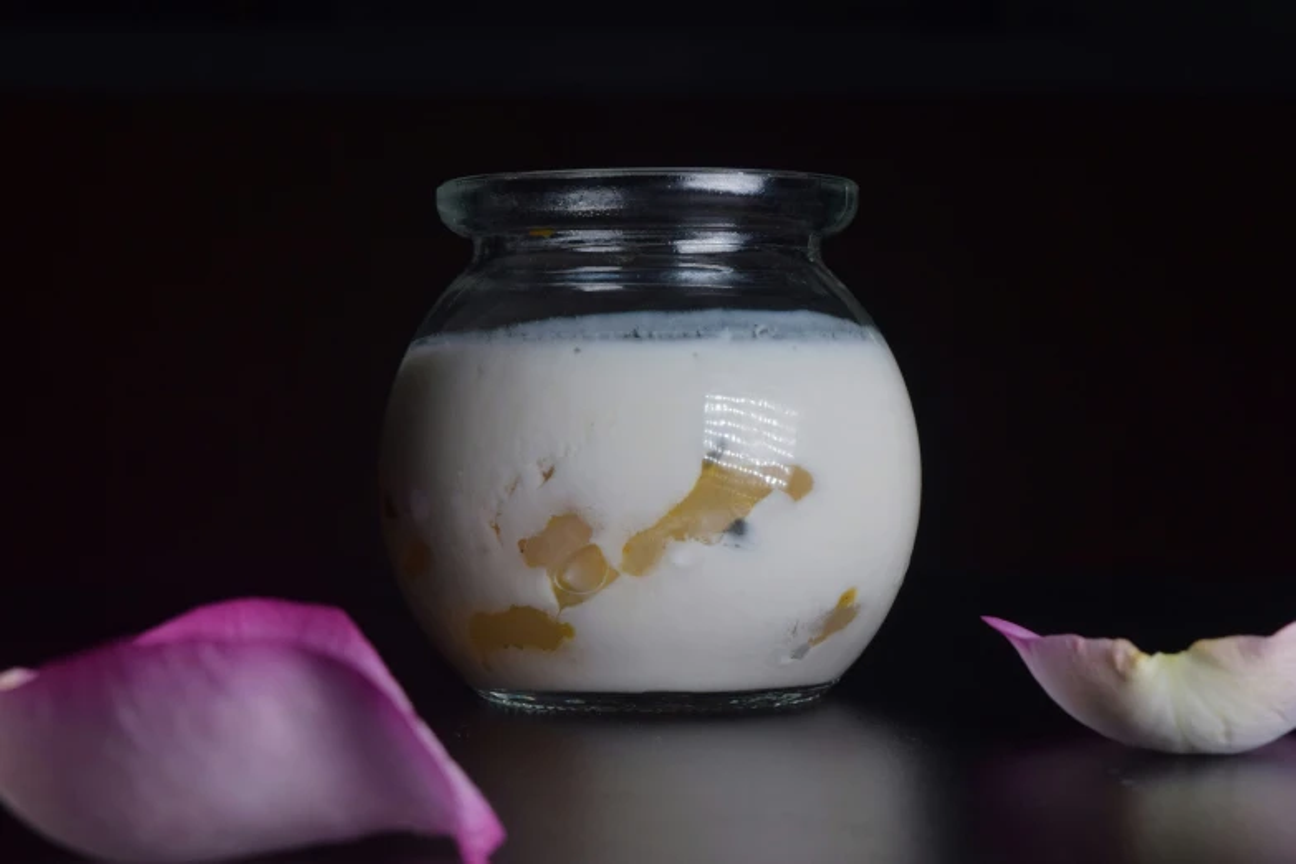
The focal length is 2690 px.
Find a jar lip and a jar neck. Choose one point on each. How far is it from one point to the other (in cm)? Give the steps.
Jar lip: at (649, 201), depth ≈ 37.4 cm
Jar neck: at (646, 244), depth ≈ 38.0 cm
Offset in the image plane ≈ 0.6 cm
Depth offset = 38.0 − 37.4 = 0.6 cm
Distance = √(offset in the image plane² + depth offset²) = √(0.6² + 0.6²) = 0.8 cm
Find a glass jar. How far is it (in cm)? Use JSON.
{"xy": [649, 442], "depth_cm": 35.9}
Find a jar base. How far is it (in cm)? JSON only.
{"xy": [659, 700], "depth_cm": 37.1}
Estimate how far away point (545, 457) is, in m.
0.361
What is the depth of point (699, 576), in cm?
36.0
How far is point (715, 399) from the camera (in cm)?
36.3
